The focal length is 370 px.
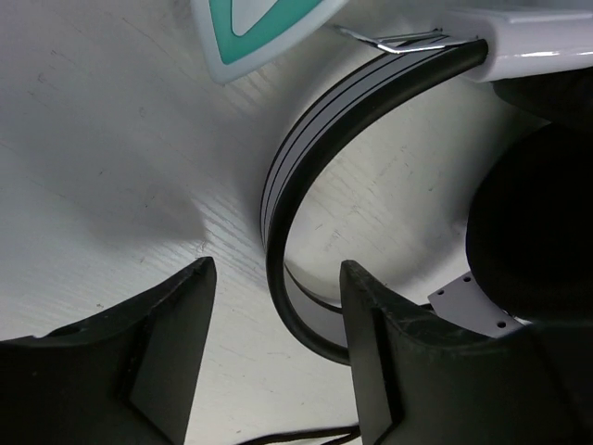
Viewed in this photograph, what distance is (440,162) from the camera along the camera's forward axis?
0.184m

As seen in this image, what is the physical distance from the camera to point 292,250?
0.181 meters

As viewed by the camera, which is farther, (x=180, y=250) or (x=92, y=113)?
(x=180, y=250)

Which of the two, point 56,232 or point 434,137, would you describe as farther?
point 434,137

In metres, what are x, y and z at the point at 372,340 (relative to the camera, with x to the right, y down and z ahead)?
(0.020, 0.028, 0.089)

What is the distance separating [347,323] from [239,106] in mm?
89

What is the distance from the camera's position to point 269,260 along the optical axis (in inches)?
5.08

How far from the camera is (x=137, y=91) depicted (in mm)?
125

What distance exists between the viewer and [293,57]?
136 millimetres

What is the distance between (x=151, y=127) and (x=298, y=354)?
15.6 cm

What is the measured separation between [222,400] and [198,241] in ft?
0.378

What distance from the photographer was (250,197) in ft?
0.522

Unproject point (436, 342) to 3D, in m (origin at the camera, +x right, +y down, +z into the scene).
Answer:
(0.025, 0.020, 0.061)

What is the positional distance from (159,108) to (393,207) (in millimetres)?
120

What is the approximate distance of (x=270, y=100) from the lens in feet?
0.463

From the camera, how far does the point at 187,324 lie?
0.112m

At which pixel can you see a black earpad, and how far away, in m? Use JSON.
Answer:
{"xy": [537, 213], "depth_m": 0.174}

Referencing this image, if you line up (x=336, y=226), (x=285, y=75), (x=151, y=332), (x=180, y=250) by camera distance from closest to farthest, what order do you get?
1. (x=151, y=332)
2. (x=285, y=75)
3. (x=180, y=250)
4. (x=336, y=226)

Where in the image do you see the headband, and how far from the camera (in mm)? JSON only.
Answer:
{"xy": [288, 185], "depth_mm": 113}
